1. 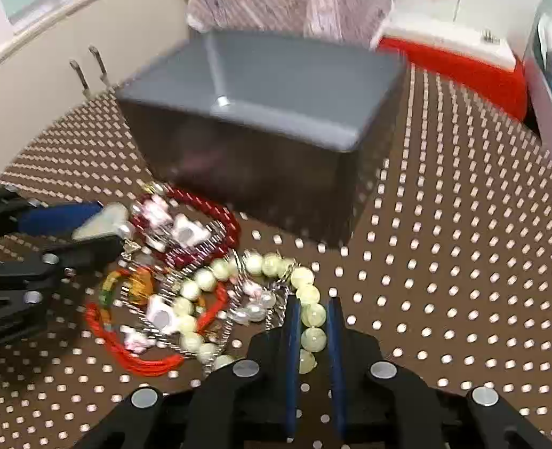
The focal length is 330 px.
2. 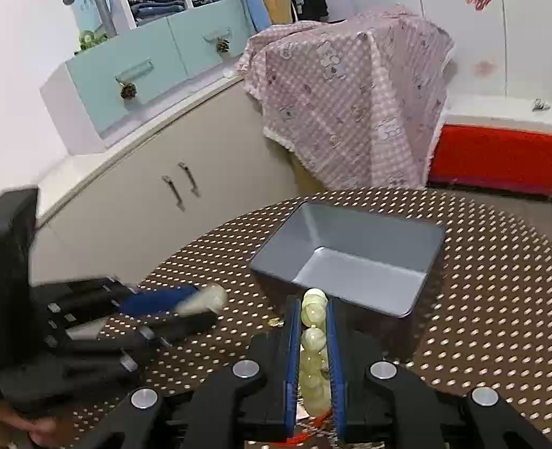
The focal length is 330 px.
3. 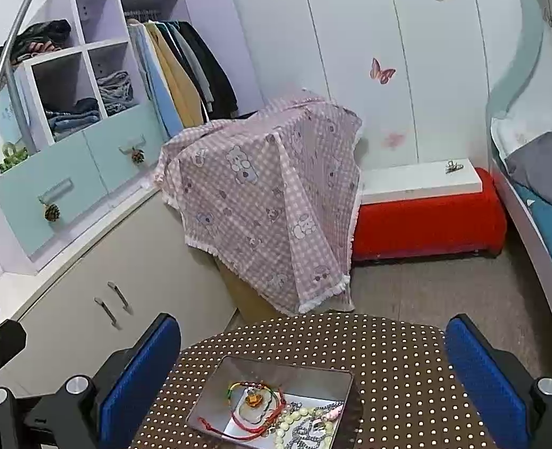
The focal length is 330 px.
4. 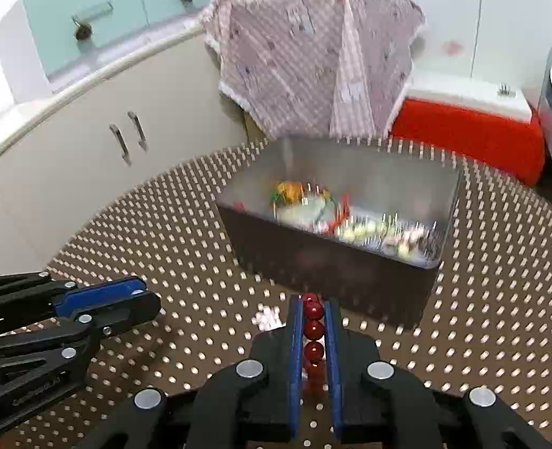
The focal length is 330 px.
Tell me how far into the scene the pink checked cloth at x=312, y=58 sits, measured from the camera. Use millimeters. 882 mm
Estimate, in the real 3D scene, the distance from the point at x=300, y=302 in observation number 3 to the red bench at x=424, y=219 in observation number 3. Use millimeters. 663 mm
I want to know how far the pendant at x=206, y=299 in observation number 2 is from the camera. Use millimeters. 221 mm
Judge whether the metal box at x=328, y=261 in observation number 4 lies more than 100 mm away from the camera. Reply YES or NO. YES
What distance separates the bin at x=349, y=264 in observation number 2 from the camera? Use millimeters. 320 mm
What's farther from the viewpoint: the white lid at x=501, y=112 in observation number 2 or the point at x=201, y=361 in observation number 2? the white lid at x=501, y=112 in observation number 2
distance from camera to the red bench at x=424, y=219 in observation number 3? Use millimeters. 1297 mm
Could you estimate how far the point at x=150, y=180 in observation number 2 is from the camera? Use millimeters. 848 mm
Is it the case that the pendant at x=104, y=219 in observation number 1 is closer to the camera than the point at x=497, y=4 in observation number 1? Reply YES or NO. YES
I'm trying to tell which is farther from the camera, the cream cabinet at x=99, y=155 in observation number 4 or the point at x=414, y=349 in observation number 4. the cream cabinet at x=99, y=155 in observation number 4
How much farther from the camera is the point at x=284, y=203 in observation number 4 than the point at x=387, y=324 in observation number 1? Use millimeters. 139 mm
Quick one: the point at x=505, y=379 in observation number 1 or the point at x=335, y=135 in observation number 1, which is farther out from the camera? the point at x=335, y=135 in observation number 1
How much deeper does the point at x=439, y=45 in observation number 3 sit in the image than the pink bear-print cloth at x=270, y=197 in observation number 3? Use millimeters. 167 mm
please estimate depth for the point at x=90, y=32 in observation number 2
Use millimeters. 837 mm
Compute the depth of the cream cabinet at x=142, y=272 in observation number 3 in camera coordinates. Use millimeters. 986 mm
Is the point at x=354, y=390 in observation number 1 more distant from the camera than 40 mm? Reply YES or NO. YES
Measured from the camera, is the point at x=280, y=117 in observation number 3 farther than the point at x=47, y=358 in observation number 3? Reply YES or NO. YES
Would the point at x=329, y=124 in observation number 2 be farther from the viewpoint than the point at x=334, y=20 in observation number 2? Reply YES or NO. NO
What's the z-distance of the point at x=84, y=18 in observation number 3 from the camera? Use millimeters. 1014 mm
